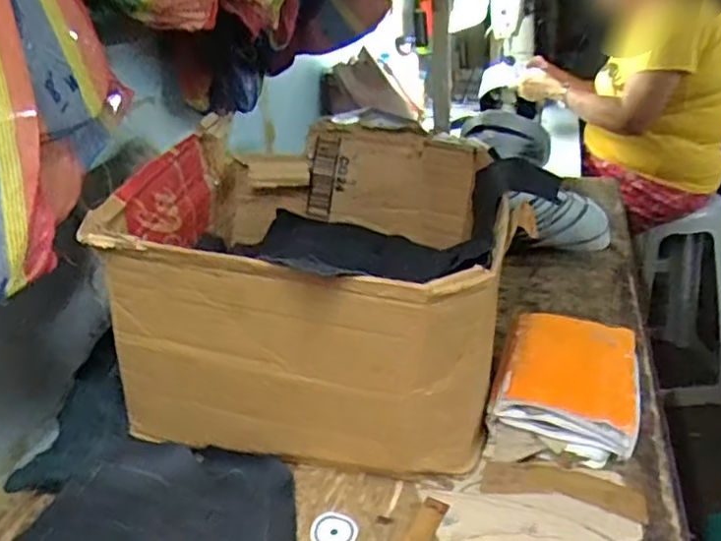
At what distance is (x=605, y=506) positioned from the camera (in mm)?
584

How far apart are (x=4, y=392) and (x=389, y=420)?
381 millimetres

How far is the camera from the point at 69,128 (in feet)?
1.817

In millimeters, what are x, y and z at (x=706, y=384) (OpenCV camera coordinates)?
(982, 322, 1897)

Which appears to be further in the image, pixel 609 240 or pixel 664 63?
pixel 664 63

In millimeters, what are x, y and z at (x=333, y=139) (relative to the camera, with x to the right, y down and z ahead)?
(-36, -178, 906)

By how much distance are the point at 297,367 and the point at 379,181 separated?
0.408 m

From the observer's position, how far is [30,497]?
2.101ft

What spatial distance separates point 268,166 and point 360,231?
0.161 m

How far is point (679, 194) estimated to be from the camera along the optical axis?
63.70 inches

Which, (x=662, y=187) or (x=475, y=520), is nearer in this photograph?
(x=475, y=520)

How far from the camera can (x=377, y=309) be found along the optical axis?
51.9cm

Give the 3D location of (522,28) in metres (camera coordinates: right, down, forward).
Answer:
(0.428, -0.640, 1.766)

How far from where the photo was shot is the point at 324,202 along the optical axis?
91.1 centimetres

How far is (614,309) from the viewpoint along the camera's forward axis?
0.899 m

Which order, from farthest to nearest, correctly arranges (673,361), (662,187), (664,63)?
(673,361), (662,187), (664,63)

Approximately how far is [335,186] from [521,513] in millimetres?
498

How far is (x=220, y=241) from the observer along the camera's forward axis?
859 mm

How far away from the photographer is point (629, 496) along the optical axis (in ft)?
1.941

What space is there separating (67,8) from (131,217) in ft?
0.633

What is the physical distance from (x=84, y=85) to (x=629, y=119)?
4.676 ft

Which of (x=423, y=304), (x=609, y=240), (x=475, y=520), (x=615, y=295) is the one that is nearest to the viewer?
(x=423, y=304)

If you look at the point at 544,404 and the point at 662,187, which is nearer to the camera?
the point at 544,404
